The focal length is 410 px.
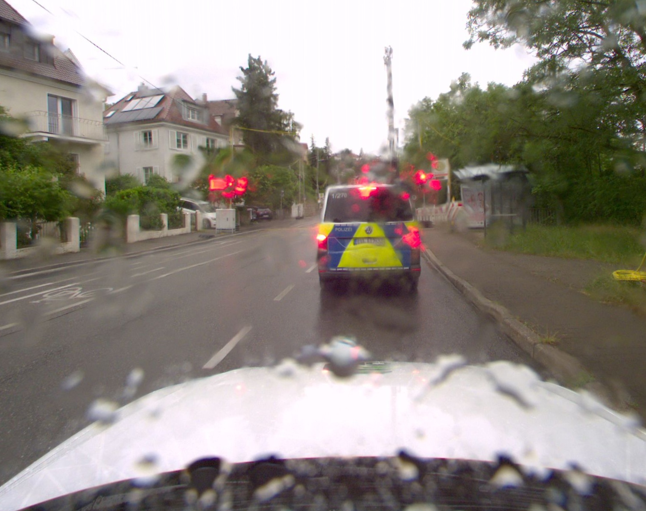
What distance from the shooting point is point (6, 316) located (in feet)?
20.8

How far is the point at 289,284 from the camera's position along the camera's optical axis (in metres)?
8.44

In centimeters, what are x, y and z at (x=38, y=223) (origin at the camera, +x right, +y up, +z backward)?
(-882, 106, -1353)

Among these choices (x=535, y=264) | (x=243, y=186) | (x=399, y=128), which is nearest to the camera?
(x=535, y=264)

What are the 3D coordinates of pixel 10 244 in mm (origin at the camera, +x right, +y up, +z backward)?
(-8847, 395, -12500)

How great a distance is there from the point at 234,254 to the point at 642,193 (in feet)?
49.7

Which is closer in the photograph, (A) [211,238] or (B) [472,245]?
(B) [472,245]

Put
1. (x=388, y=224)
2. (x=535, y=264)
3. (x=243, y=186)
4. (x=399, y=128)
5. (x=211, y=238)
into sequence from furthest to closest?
(x=399, y=128) → (x=243, y=186) → (x=211, y=238) → (x=535, y=264) → (x=388, y=224)

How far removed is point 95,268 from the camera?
1138cm

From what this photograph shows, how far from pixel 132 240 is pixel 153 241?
0.84 meters

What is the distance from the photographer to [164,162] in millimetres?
34703

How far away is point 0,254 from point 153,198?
338 inches

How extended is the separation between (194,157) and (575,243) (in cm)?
3397

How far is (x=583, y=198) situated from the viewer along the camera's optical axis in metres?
16.3

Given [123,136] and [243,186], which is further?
[123,136]

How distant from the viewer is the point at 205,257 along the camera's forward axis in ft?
42.2

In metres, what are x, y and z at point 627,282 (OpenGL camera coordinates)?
(3.98, -0.35, -5.22)

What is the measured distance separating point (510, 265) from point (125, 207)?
15.6 meters

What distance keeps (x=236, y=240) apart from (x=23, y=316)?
13114 millimetres

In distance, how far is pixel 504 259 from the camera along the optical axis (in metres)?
10.2

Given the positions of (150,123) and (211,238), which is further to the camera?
(150,123)

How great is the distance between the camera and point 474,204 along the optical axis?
18.4 metres

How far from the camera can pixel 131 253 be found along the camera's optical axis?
1483 centimetres
